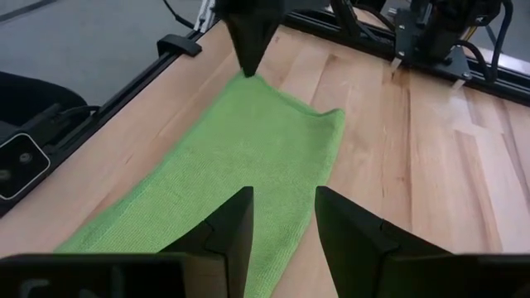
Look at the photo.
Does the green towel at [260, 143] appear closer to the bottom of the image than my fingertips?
No.
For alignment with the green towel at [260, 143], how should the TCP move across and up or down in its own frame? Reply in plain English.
The gripper should go 13 millimeters left and 42 millimeters down.
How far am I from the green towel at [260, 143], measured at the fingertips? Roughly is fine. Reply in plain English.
Around 193 millimeters to the green towel.
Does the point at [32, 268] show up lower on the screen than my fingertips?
Yes.
